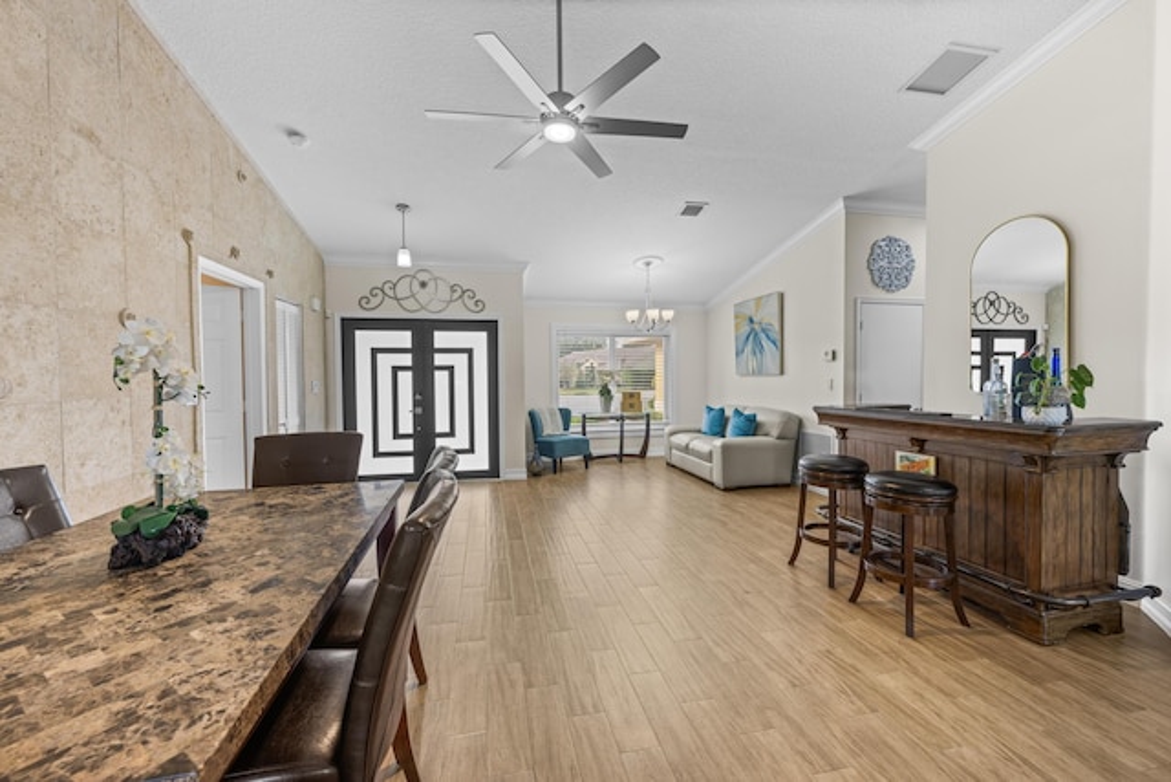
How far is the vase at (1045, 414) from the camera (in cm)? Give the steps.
Endpoints: (1021, 416), (1069, 416)
True span ≈ 21.9 cm
Span in pixels = 1069 - 1021 = 48 px
Focal length ≈ 530 px
Distance = focal length × true span / span in pixels = 530 × 21.9 / 48 = 241.8 cm
